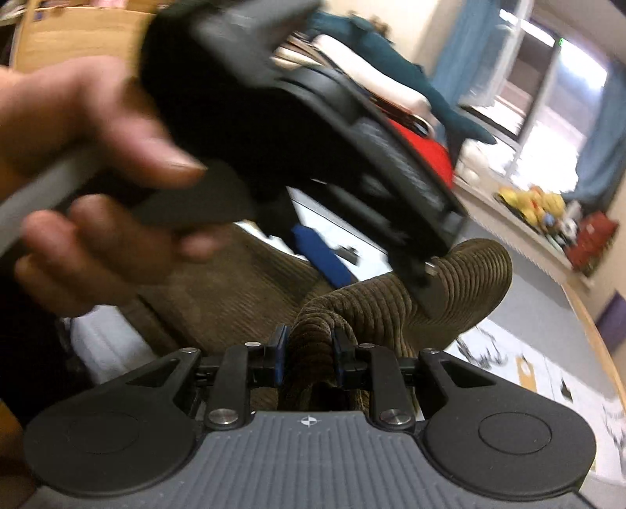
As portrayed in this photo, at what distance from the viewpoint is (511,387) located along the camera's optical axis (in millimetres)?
60

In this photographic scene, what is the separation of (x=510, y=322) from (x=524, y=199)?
1.128 metres

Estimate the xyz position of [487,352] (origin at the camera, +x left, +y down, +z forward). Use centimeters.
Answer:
(-32.7, 16.4, 45.3)

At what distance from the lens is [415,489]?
1.42 inches

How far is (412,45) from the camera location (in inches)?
44.66

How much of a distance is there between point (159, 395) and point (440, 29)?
2039 millimetres

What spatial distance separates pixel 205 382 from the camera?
8.3 centimetres

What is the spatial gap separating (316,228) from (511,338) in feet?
1.638

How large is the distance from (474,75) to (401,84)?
1.124 meters

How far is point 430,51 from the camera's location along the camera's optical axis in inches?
51.75

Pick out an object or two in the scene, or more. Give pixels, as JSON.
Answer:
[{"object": "pants", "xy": [391, 305]}]

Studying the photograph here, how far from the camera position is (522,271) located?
975 mm

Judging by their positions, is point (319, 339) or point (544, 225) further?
point (544, 225)

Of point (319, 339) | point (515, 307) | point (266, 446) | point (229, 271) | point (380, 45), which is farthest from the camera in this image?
point (380, 45)

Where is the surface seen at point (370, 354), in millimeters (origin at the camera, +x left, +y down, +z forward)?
(-20, 30, 92)

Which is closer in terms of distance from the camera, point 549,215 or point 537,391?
point 537,391

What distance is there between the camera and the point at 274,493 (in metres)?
0.037

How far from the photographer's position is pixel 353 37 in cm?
98.1
